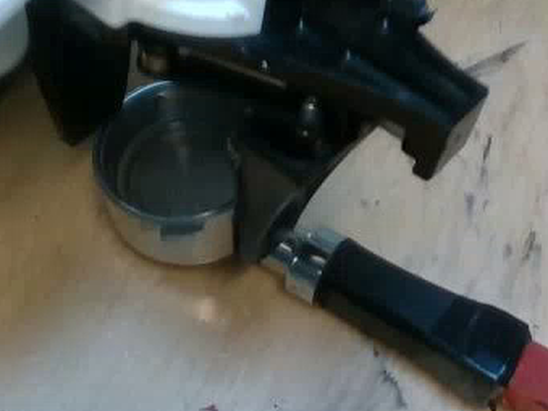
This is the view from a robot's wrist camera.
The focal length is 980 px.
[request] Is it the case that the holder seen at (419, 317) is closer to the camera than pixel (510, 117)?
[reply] Yes
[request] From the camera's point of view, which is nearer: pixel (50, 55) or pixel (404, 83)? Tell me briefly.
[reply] The nearer one is pixel (404, 83).
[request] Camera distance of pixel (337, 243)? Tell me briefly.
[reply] I'd estimate 33.2 centimetres.
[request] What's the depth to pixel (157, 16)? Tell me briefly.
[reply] I'd estimate 22.1 centimetres.
